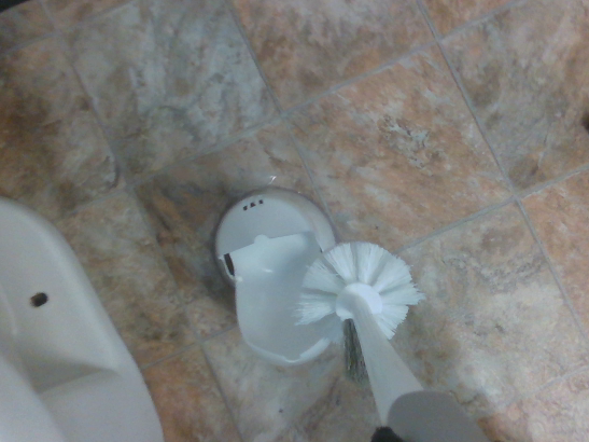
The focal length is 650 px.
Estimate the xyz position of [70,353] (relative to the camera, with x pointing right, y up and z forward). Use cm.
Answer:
(-22.1, -13.0, 64.4)

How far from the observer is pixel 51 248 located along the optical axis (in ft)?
2.153

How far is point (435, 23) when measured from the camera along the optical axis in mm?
691

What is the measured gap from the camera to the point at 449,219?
67.4 cm

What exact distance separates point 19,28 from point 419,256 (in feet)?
1.585

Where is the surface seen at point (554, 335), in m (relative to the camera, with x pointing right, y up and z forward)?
(0.260, -0.115, 0.672)

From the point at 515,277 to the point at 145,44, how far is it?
45.1 centimetres

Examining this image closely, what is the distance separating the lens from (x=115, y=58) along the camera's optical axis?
2.236 ft

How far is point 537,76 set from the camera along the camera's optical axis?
68.7 cm

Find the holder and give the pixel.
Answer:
(267, 289)

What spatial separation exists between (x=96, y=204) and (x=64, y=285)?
0.088 metres

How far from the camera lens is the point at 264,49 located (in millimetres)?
686

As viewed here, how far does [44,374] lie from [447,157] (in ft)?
1.499

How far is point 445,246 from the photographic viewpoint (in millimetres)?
672

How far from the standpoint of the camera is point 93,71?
68.0 centimetres
